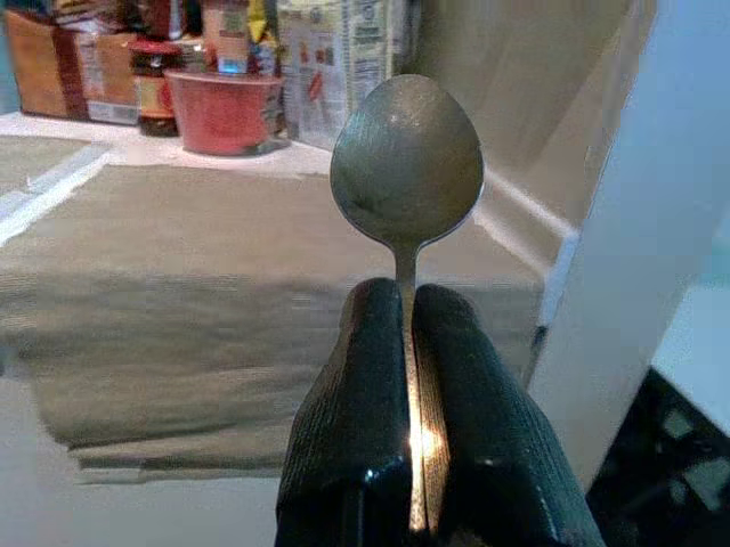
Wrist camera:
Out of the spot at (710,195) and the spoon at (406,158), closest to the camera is the spoon at (406,158).
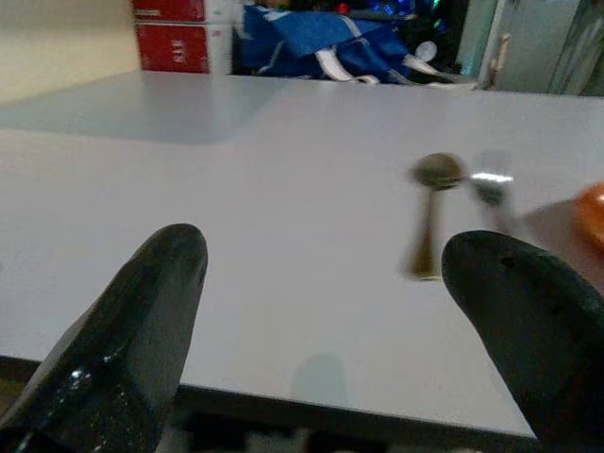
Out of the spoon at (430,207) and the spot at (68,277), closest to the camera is the spot at (68,277).
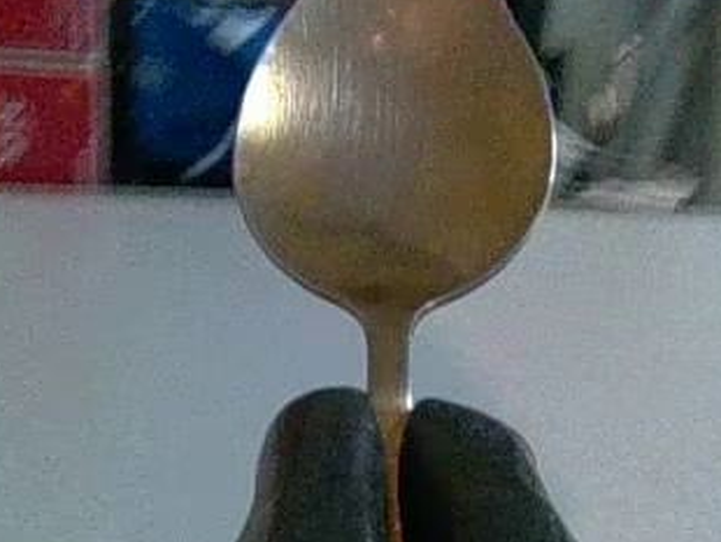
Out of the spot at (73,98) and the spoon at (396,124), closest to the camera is the spoon at (396,124).
